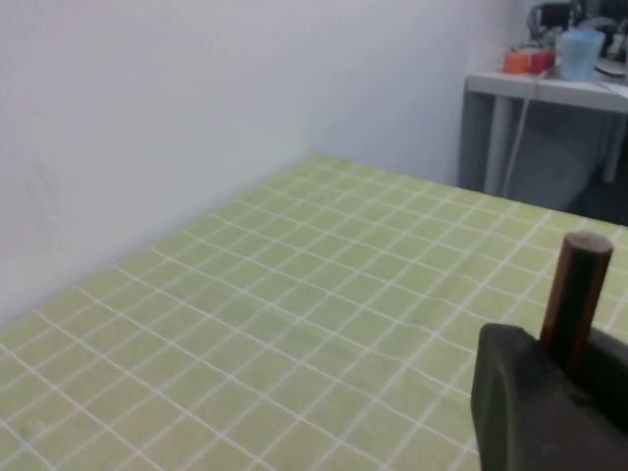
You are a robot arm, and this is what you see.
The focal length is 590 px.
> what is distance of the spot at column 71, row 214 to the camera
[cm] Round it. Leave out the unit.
63
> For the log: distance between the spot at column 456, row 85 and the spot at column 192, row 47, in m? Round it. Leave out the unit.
0.67
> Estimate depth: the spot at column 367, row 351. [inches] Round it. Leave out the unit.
21
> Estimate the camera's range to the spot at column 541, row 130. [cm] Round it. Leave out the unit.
153
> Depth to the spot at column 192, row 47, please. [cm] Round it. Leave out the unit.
68
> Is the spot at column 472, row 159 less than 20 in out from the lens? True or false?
false
